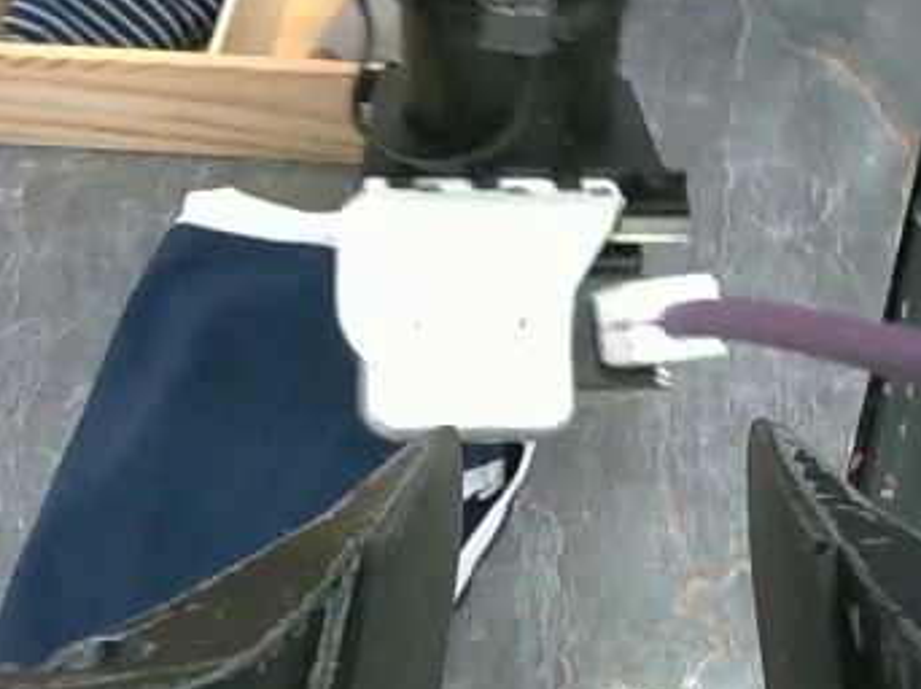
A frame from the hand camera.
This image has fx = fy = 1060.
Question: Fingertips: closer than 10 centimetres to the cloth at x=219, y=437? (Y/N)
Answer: N

